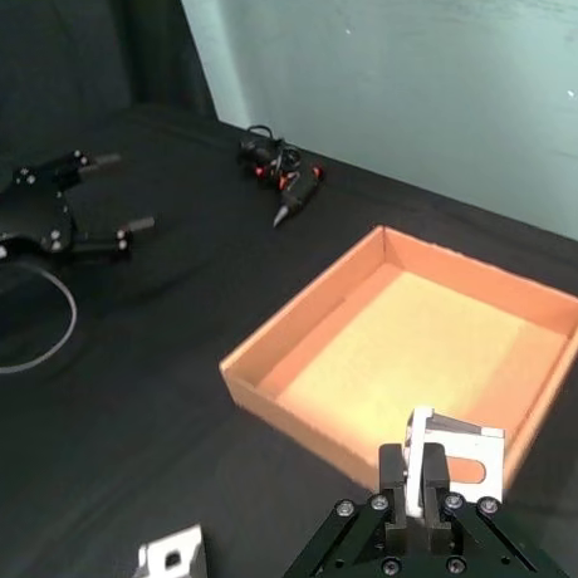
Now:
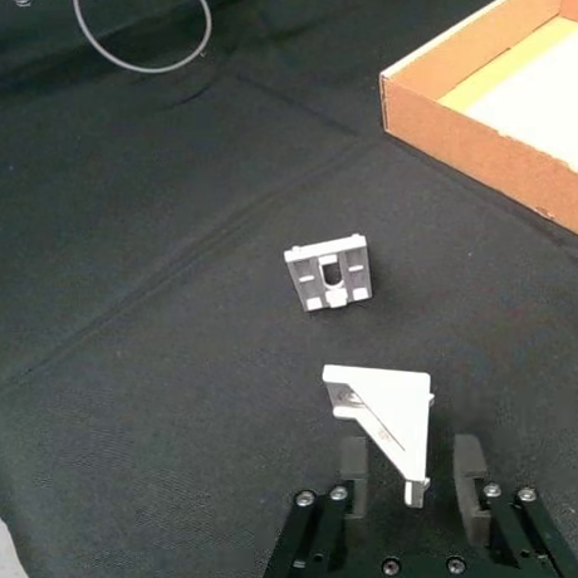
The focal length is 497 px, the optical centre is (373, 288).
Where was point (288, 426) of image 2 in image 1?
out of view
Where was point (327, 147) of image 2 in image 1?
[181, 421]
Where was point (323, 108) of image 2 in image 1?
[181, 376]
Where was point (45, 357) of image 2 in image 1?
out of view
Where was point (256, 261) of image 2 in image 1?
[106, 563]
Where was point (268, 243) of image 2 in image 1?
[118, 539]
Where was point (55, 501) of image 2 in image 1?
out of view
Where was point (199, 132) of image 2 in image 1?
[64, 413]
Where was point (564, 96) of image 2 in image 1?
[384, 349]
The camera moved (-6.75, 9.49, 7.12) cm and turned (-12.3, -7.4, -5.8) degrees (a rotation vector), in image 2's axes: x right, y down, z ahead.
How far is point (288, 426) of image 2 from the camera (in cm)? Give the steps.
Match in image 1: out of view, so can't triangulate
Depth by eye ≈ 20.8 cm
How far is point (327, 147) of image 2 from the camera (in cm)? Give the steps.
Match in image 1: (181, 421)
Lens distortion: small
Corrected for the turn = (181, 421) rotated by (12.3, 7.4, 5.8) degrees = (250, 293)
Parallax in y = 293 − 147 = 146 px
Pixels from centre = 293 − 288 = 5 px
Depth = (focal length × move down − pixels from centre × move ahead) / parallax = (497 × 9.49 − 5 × 7.12) / 146 = (4716.53 − 35.6) / 146 = 4680.93 / 146 = 32.1 cm
